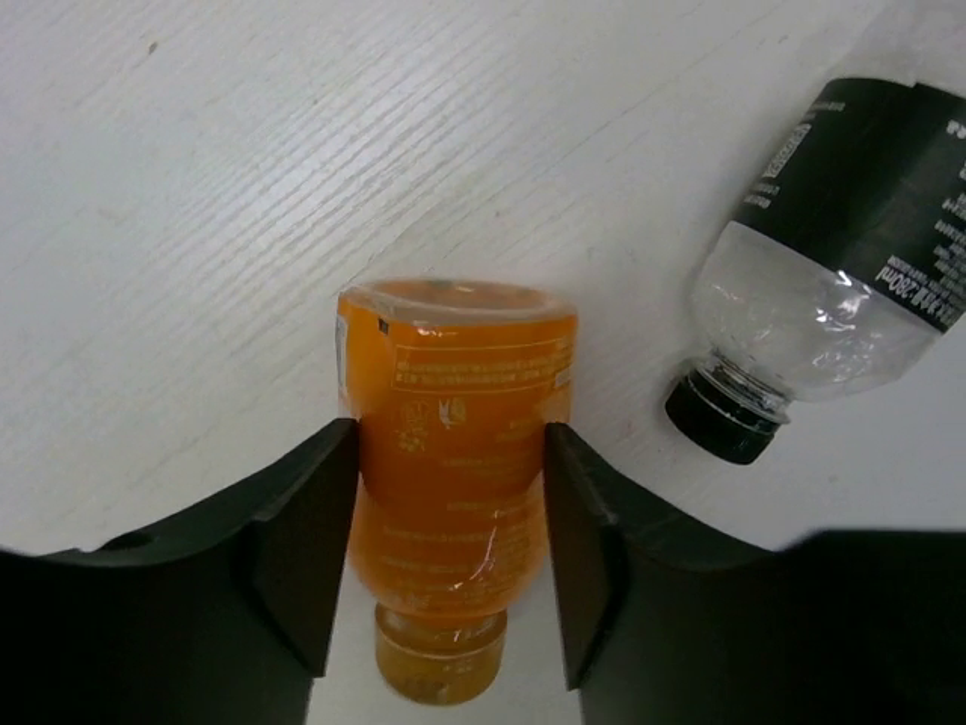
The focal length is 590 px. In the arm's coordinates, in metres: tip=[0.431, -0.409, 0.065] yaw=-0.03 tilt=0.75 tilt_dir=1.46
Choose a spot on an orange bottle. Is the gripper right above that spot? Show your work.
Orange bottle: pixel (455, 369)
Spot straight below the gripper: (450, 434)
Offset right in the picture ≈ 0.000 m
Offset up in the picture ≈ 0.019 m
Picture right, in the arm's axes = (cos(yaw), sin(yaw)) = (cos(-0.03), sin(-0.03)) = (1.000, -0.030)
Picture up, in the arm's axes = (-sin(yaw), cos(yaw)) = (0.030, 1.000)
Move = offset right × picture right + offset up × picture up = 0.000 × (1.000, -0.030) + 0.019 × (0.030, 1.000) = (0.001, 0.019) m
Goal = tip + move = (0.431, -0.409) + (0.001, 0.019) = (0.432, -0.390) m
Length of the move = √(0.001² + 0.019²) = 0.019 m
Lined up (within 0.02 m)? 0.019 < 0.02, so yes
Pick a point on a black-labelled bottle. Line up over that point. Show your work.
Black-labelled bottle: pixel (830, 283)
Spot straight below the gripper: (450, 434)
Offset right in the picture ≈ 0.096 m
Offset up in the picture ≈ 0.038 m
Picture right, in the arm's axes = (cos(yaw), sin(yaw)) = (cos(-0.03), sin(-0.03)) = (1.000, -0.030)
Picture up, in the arm's axes = (-sin(yaw), cos(yaw)) = (0.030, 1.000)
Move = offset right × picture right + offset up × picture up = 0.096 × (1.000, -0.030) + 0.038 × (0.030, 1.000) = (0.097, 0.035) m
Goal = tip + move = (0.431, -0.409) + (0.097, 0.035) = (0.528, -0.374) m
Length of the move = √(0.097² + 0.035²) = 0.103 m
Lined up before moving (within 0.02 m)? 0.103 ≥ 0.02, so no
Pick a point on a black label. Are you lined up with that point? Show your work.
Black label: pixel (864, 189)
Spot straight below the gripper: (450, 434)
Offset right in the picture ≈ 0.100 m
Offset up in the picture ≈ 0.060 m
Picture right, in the arm's axes = (cos(yaw), sin(yaw)) = (cos(-0.03), sin(-0.03)) = (1.000, -0.030)
Picture up, in the arm's axes = (-sin(yaw), cos(yaw)) = (0.030, 1.000)
Move = offset right × picture right + offset up × picture up = 0.100 × (1.000, -0.030) + 0.060 × (0.030, 1.000) = (0.102, 0.057) m
Goal = tip + move = (0.431, -0.409) + (0.102, 0.057) = (0.533, -0.352) m
Length of the move = √(0.102² + 0.057²) = 0.117 m
Lined up (within 0.02 m)? 0.117 ≥ 0.02, so no
